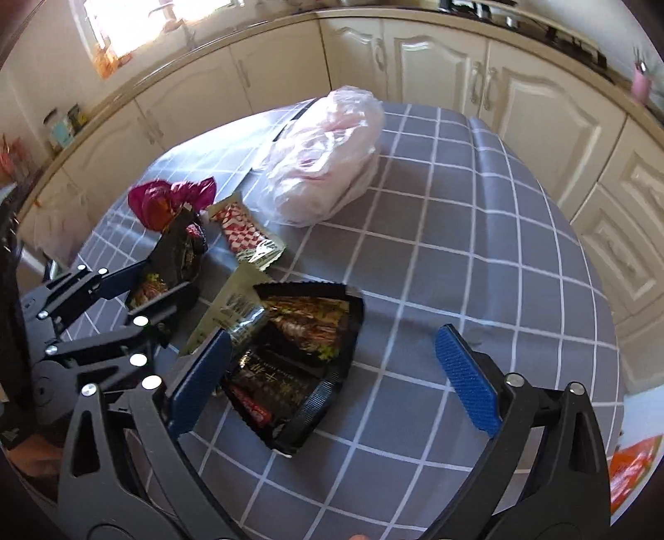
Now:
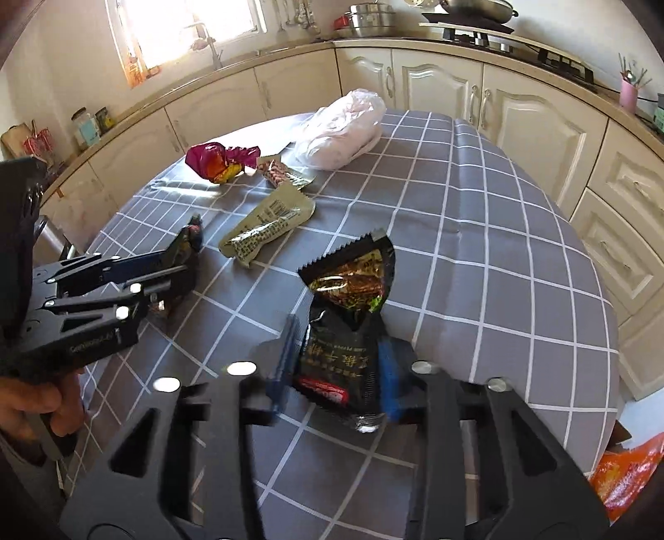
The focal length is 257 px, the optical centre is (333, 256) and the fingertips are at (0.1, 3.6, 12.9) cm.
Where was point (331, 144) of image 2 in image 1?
[305, 191]
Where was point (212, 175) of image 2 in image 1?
[158, 227]
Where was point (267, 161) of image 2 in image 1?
[221, 209]
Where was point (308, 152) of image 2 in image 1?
[274, 199]
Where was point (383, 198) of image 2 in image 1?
[383, 283]
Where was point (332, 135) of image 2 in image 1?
[306, 176]
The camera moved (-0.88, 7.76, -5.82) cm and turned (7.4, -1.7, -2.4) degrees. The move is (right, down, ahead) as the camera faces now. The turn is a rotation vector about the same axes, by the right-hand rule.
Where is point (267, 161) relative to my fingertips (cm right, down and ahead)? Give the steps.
Same point in image 1: (221, 209)
Lens distortion: small
Corrected for the turn = (221, 209) rotated by (-7.4, 1.7, 2.4) degrees = (233, 239)
Shift in y = 239 − 161 = 78 px
Pixels from centre = 239 − 256 = -17 px
Depth = (focal length × move down − pixels from centre × move ahead) ÷ shift = (257 × 7.76 − (-17) × (-5.82)) ÷ 78 = (1994.32 − 98.94) ÷ 78 = 1895.38 ÷ 78 = 24.3 cm
Right of the camera ≈ -6.8 cm
Down from the camera ≈ -9.6 cm
From the fingertips = (right, down, depth) − fingertips = (-6.8, -9.6, 24.3) − (0.1, 3.6, 12.9) = (-6.9, -13.2, 11.4) cm
Between the fingers? no
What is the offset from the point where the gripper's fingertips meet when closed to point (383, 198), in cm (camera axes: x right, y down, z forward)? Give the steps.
Same point in image 1: (383, 283)
Lens distortion: small
Corrected for the turn = (383, 283) rotated by (-7.4, 1.7, 2.4) degrees = (390, 320)
Shift in y = 320 − 198 = 122 px
Pixels from centre = 320 − 256 = 64 px
Depth = (focal length × move down − pixels from centre × move ahead) ÷ shift = (257 × 7.76 − 64 × (-5.82)) ÷ 122 = (1994.32 − (-372.48)) ÷ 122 = 2366.8 ÷ 122 = 19.4 cm
Right of the camera ≈ 3.9 cm
Down from the camera ≈ -4.5 cm
From the fingertips = (right, down, depth) − fingertips = (3.9, -4.5, 19.4) − (0.1, 3.6, 12.9) = (3.8, -8.1, 6.5) cm
Between the fingers? no
